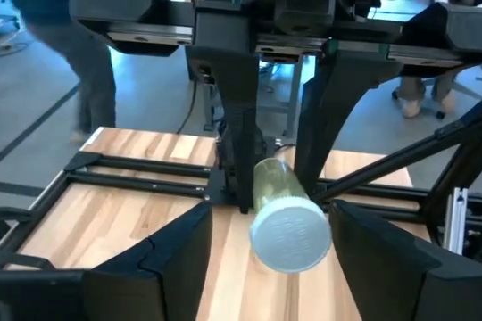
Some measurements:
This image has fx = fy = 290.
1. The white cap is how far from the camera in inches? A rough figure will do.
4 in
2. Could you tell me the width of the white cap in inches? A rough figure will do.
1 in
